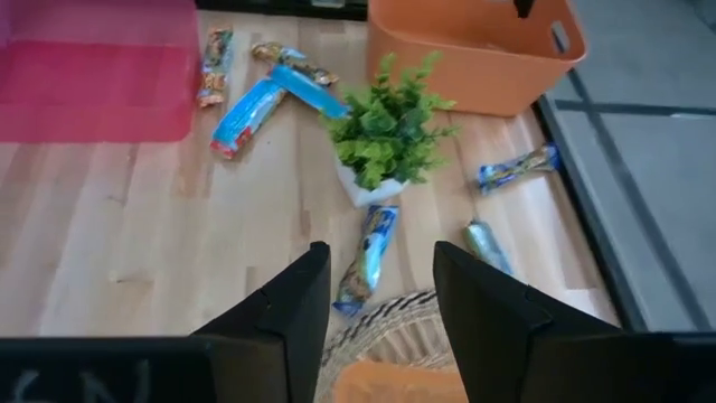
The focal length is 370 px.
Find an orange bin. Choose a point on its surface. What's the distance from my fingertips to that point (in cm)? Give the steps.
Where the fingertips would meet: pixel (391, 260), depth: about 10.9 cm
Orange bin: pixel (506, 59), depth: about 41.9 cm
Ahead = object depth - fingertip depth = 41.9 - 10.9 = 31.0 cm
Right of the fingertips: about 16.3 cm
Down from the fingertips: about -17.8 cm
Total distance = sqrt(ahead^2 + right^2 + down^2) = sqrt(31.0^2 + 16.3^2 + (-17.8)^2) = 39.3 cm
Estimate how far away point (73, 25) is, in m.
0.470
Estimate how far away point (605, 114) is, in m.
1.830
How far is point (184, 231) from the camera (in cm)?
38.3
